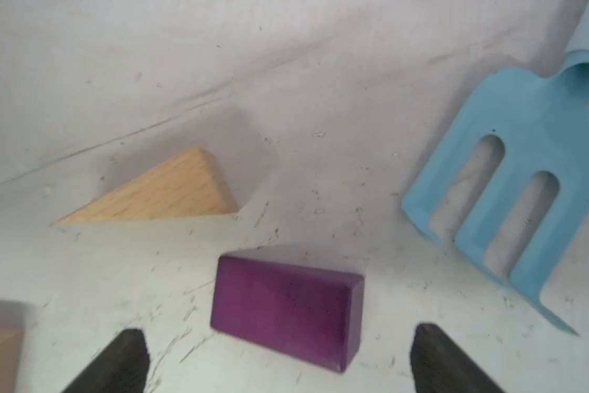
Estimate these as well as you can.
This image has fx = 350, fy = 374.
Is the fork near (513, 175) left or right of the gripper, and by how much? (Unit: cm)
right: 10.2 cm

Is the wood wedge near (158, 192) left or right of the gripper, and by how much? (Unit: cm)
left: 5.0 cm

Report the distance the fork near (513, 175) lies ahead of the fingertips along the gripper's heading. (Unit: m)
0.070 m

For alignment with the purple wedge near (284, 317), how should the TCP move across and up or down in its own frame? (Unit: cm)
right: 0.3 cm, then down: 3.1 cm

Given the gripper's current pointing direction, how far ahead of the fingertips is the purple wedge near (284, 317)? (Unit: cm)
3.4 cm

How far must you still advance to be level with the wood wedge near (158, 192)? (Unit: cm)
6.1 cm

